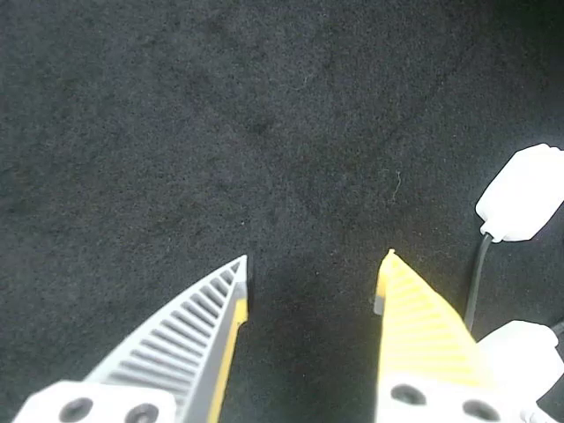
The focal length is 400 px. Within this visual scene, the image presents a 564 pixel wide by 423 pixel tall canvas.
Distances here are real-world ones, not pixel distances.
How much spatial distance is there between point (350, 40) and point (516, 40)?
0.11m

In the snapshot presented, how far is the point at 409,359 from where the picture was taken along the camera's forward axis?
0.295ft

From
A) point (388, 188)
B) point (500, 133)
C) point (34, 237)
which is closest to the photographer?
point (34, 237)

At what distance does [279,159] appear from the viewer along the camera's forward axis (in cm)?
19.3

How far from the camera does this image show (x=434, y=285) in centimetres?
20.2

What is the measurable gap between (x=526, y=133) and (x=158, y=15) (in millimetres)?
212

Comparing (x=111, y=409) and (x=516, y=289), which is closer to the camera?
(x=111, y=409)

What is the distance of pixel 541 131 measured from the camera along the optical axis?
23.8cm

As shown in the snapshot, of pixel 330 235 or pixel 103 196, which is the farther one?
pixel 330 235

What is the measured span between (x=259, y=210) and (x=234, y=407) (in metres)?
0.09

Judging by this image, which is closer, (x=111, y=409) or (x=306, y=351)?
(x=111, y=409)

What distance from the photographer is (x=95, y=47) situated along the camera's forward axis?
0.18 meters

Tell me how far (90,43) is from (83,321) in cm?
12.1

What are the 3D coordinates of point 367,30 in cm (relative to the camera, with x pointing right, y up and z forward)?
(5.2, 9.6, 22.0)

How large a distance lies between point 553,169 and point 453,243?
6.1cm

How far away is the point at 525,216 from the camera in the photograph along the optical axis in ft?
0.67

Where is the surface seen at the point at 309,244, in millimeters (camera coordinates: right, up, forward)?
(18, -18, 189)

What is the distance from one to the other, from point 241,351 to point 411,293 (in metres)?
0.09

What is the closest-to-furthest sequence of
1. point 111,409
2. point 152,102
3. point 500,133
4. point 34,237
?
point 111,409
point 34,237
point 152,102
point 500,133

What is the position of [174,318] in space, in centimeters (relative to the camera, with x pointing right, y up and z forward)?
(-2.5, -2.9, 10.4)

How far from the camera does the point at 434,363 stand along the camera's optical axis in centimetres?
8.7

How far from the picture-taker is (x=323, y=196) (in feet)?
0.64

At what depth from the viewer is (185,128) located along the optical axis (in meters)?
0.18
